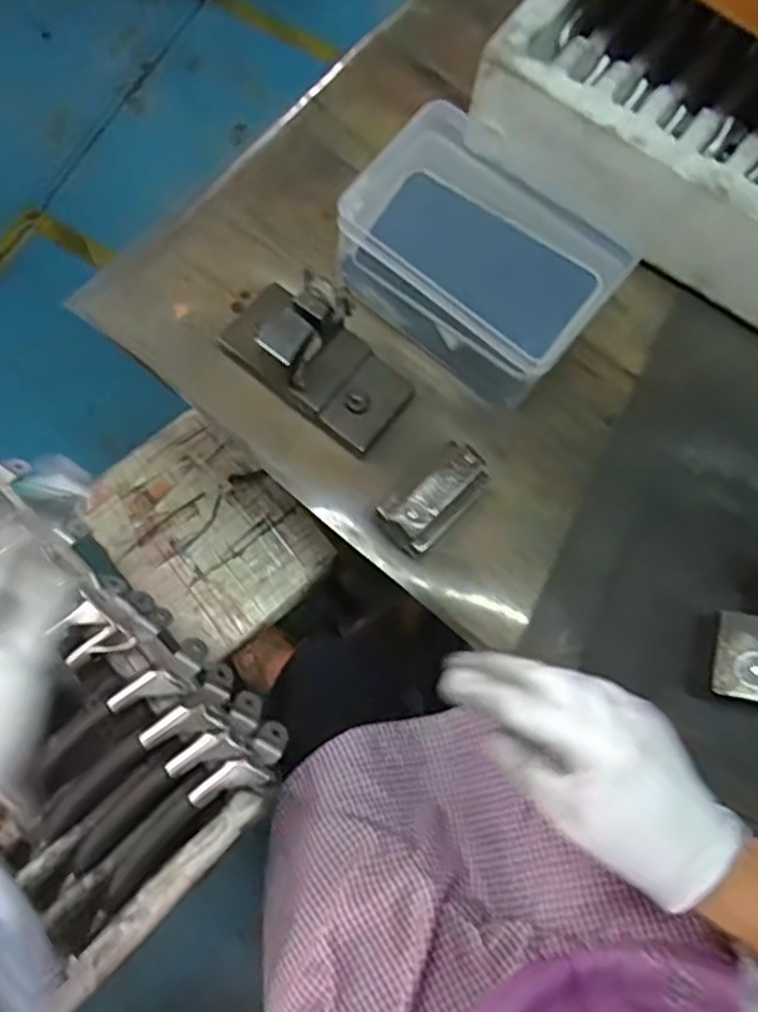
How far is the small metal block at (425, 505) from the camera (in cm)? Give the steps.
Opposite edges: (390, 538), (482, 458)
Actual size ~ 8.0 cm
Apparent size = sqrt((482 - 390)**2 + (538 - 458)**2) = 122 px
Focal length ~ 750 px
Depth = focal length * actual size / apparent size = 750 * 8.0 / 122 = 49.2 cm
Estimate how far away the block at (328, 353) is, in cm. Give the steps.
Opposite edges: (241, 304), (391, 425)
Actual size ~ 12.9 cm
Apparent size = sqrt((391 - 241)**2 + (425 - 304)**2) = 193 px
Depth = focal length * actual size / apparent size = 750 * 12.9 / 193 = 50.1 cm
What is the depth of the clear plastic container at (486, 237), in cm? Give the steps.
Opposite edges: (365, 168), (573, 342)
Actual size ~ 18.9 cm
Apparent size = sqrt((573 - 365)**2 + (342 - 168)**2) = 271 px
Depth = focal length * actual size / apparent size = 750 * 18.9 / 271 = 52.3 cm
